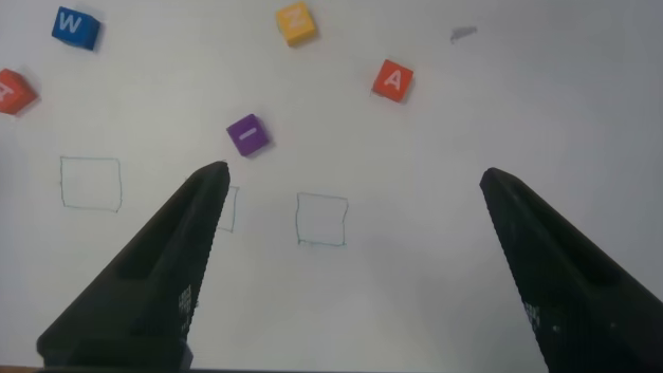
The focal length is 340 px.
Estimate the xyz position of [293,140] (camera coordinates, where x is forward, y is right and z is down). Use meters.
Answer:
(0.339, -0.037, -0.046)

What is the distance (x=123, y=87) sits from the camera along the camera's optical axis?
332 millimetres

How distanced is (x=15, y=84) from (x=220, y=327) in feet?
0.98

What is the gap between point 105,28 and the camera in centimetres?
33.2

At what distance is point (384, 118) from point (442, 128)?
59mm

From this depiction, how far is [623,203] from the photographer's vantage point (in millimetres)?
351

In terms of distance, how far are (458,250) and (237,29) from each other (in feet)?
1.02

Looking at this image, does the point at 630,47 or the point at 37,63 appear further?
the point at 630,47

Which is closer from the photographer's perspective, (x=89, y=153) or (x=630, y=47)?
(x=89, y=153)

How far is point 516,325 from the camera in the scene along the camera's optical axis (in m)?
0.35

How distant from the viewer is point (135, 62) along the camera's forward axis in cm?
33.3

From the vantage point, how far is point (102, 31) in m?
0.33

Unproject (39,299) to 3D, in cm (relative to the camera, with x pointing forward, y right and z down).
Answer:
(32.8, -28.6, 11.1)

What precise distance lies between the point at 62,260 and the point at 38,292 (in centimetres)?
3.9

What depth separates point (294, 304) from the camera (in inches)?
13.32

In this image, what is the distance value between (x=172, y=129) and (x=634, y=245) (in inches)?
18.99

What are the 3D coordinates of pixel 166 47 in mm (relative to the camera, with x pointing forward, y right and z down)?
(334, -162, -137)

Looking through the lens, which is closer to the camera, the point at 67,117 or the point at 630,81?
the point at 67,117

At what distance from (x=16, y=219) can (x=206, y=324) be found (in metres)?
0.21

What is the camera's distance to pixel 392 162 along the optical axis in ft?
1.12

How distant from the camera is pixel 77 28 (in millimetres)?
316
